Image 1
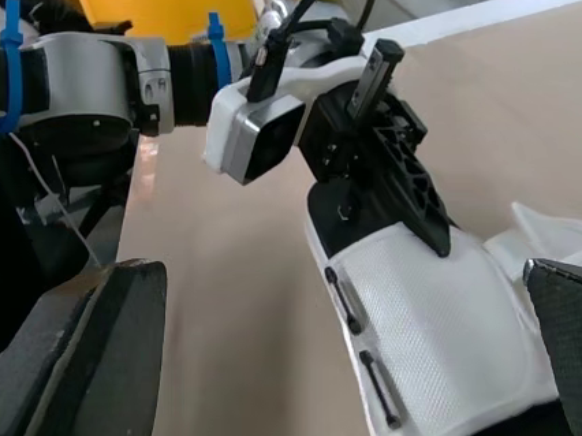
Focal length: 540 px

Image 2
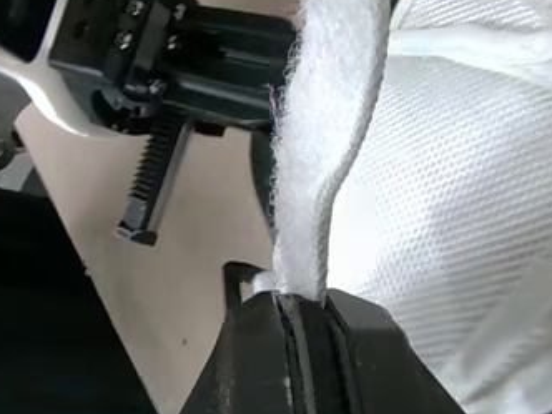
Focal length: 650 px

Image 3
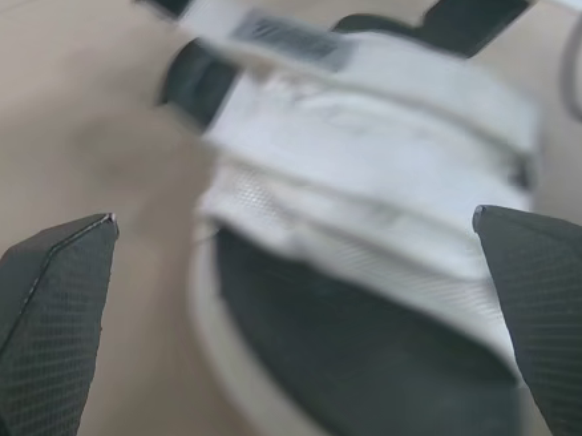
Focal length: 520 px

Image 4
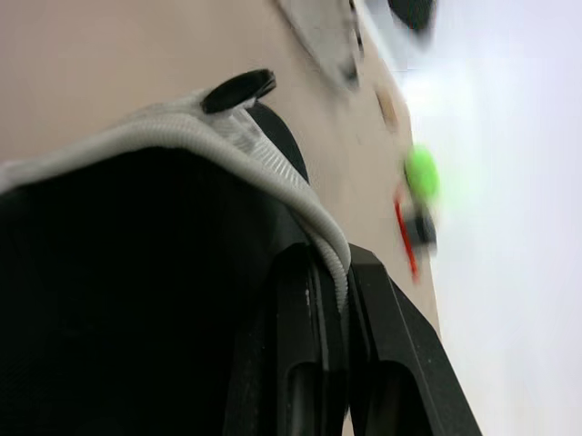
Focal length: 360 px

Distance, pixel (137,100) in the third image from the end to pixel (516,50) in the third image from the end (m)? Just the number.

0.110

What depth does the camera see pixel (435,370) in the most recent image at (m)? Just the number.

0.058

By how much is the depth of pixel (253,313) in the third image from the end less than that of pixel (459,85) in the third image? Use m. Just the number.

0.084

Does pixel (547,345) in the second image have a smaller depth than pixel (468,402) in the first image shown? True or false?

true

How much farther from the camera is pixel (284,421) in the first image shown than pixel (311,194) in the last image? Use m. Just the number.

0.212

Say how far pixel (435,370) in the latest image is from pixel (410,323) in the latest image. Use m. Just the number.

0.009

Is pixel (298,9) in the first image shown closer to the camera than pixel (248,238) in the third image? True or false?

false

